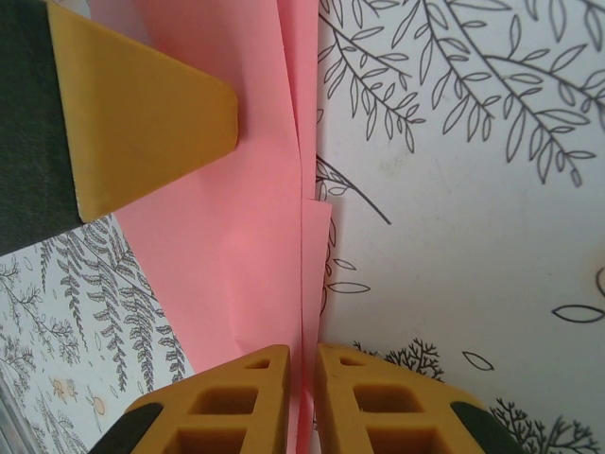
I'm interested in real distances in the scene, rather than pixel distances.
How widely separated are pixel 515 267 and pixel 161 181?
0.070m

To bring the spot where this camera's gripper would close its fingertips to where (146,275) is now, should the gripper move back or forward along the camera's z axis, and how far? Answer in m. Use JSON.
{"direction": "forward", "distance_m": 0.036}

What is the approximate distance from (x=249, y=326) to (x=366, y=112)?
0.065m

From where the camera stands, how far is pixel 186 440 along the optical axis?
60 millimetres

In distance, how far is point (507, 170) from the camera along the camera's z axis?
0.065 metres

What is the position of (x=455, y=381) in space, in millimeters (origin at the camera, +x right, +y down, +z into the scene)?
(31, 31, 75)

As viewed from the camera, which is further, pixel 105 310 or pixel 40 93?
pixel 105 310

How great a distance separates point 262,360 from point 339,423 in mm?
28

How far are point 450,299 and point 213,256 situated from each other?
2.63 inches

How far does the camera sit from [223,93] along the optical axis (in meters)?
0.085

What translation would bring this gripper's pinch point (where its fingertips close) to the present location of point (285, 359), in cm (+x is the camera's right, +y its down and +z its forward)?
(-0.5, -0.5, -1.2)

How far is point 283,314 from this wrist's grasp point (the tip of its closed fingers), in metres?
0.013

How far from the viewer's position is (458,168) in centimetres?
6.9

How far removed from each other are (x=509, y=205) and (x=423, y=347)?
3.3 centimetres

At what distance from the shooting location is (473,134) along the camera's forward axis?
0.219ft

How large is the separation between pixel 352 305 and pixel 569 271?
0.043m

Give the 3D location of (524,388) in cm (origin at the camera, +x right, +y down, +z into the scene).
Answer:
(4.1, 3.0, 6.8)

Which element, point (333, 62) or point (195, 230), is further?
point (195, 230)

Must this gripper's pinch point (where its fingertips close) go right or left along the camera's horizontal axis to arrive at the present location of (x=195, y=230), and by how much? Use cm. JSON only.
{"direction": "left", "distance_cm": 3.3}

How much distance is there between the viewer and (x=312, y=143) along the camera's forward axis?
0.085 m

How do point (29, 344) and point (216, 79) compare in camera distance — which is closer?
point (216, 79)

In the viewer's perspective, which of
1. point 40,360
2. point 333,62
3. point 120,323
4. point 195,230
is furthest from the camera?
point 40,360

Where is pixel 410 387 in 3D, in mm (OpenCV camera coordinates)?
(20, 30, 70)

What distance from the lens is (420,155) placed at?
73 millimetres

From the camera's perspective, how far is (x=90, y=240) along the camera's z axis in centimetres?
15.2

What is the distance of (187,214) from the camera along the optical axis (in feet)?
0.372

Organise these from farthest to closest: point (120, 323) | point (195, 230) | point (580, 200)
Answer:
point (120, 323)
point (195, 230)
point (580, 200)
